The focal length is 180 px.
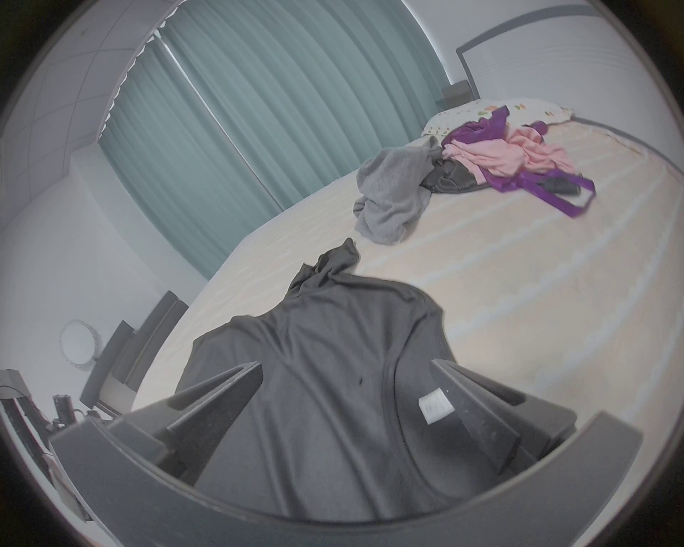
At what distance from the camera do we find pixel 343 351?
0.660ft

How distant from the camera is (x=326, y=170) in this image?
1375 millimetres

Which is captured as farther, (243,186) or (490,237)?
(243,186)

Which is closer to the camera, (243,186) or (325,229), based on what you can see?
(325,229)

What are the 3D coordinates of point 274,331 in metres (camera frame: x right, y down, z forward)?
(-0.112, 0.097, 0.291)

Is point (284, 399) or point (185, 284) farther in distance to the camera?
point (185, 284)

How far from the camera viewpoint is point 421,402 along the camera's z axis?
127 mm

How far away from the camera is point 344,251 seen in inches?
13.73

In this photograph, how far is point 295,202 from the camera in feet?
5.09

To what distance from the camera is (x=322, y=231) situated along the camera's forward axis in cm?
52.4

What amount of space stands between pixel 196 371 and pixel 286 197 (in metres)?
1.50

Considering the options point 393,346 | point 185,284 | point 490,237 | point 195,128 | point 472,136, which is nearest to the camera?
point 393,346

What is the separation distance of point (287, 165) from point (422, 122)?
1139mm

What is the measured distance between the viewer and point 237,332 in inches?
13.72

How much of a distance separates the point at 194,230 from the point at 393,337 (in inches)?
95.24

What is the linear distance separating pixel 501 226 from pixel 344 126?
4.666 ft

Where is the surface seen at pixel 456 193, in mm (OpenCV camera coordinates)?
(233, -161, 320)

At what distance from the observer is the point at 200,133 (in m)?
1.12

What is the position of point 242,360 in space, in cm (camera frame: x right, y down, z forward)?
(-17.2, 15.1, 28.1)

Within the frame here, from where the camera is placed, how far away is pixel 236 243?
1.86 metres

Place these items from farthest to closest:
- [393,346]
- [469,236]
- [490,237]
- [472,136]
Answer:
[472,136], [469,236], [490,237], [393,346]

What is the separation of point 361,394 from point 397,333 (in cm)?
7.1

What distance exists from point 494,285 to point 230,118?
6.213 ft
